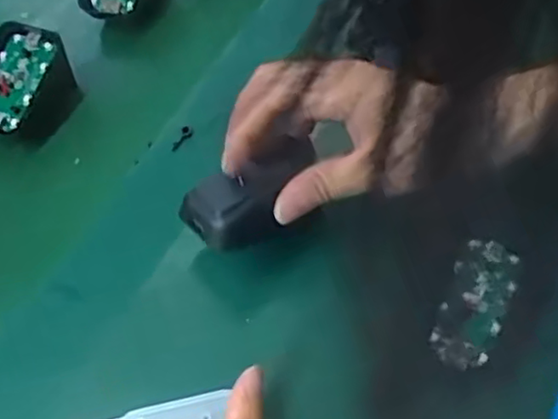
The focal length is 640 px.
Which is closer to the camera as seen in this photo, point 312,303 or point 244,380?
point 244,380

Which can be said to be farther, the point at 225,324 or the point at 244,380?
the point at 225,324

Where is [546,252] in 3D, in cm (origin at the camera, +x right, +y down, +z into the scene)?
(13.5, 2.2, 31.0)

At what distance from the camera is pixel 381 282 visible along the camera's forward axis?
1.096ft

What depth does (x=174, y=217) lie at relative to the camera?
368mm

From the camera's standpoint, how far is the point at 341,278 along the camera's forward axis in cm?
33.4

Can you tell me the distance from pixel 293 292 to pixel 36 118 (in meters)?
0.19

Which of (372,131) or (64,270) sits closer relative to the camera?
(372,131)

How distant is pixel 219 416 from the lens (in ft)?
1.03

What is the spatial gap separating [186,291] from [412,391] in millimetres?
128

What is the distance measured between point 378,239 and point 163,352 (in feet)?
0.40

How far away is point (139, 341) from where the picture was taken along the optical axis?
33.6 centimetres

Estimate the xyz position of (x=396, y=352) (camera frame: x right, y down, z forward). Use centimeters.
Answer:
(6.2, 7.4, 33.2)

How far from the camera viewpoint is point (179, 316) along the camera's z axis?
340 mm

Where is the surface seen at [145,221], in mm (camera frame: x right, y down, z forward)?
(-73, 6, 369)

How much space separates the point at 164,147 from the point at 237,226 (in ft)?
0.36

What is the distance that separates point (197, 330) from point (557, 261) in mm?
186

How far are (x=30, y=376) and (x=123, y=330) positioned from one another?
4.6cm

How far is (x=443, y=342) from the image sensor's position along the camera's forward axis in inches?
12.16

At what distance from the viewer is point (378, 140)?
0.30 meters

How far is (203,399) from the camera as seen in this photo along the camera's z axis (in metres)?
0.32
